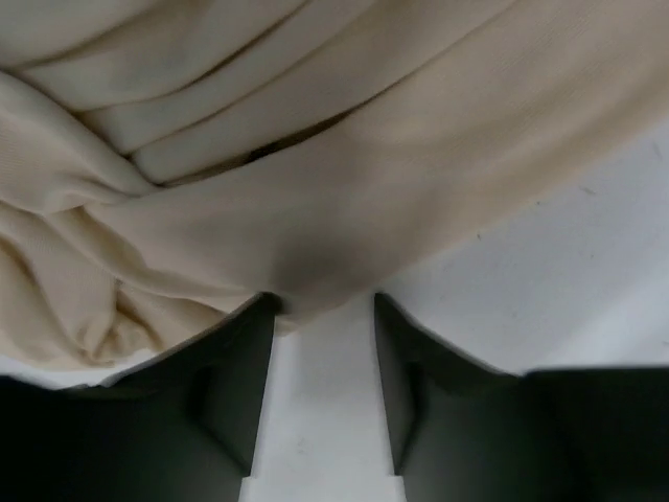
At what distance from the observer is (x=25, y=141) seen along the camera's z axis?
0.389 ft

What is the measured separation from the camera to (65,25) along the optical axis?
10.3 centimetres

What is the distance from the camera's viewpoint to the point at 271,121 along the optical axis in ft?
0.351

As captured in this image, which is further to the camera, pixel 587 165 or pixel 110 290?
pixel 110 290

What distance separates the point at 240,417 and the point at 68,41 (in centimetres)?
10.4

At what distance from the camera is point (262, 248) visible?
12.9 centimetres

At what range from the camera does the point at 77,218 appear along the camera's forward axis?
0.136 metres

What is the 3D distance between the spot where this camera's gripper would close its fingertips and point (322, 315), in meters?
0.015

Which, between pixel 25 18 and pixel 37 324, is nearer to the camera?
pixel 25 18

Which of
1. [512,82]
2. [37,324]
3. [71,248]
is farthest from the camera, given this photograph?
[37,324]

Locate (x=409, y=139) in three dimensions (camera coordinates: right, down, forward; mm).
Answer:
(18, -30, 104)

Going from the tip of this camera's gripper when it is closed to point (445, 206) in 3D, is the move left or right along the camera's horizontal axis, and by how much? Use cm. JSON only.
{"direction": "right", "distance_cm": 3.7}

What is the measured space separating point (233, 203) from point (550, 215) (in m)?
0.091

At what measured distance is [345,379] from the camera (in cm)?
17.4

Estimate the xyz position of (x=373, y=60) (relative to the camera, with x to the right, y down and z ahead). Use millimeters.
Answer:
(8, -46, 95)

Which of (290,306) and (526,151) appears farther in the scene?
(290,306)

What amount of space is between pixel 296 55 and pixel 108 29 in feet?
0.165

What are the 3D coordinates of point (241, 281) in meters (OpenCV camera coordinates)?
(-0.032, 0.008, 0.138)

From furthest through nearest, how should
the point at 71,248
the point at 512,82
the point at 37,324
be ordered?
the point at 37,324, the point at 71,248, the point at 512,82

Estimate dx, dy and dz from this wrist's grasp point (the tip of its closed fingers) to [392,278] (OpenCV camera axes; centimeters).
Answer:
(2.5, -0.9, -0.6)

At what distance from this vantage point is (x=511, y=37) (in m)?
0.092

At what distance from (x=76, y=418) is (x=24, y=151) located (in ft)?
0.375

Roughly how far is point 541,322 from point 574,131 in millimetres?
61

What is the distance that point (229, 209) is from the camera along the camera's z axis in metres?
0.120

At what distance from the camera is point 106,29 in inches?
4.06

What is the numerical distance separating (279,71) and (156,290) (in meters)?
0.090

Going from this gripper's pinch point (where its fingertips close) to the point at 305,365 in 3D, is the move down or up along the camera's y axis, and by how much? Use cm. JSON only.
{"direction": "down", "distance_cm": 3.1}
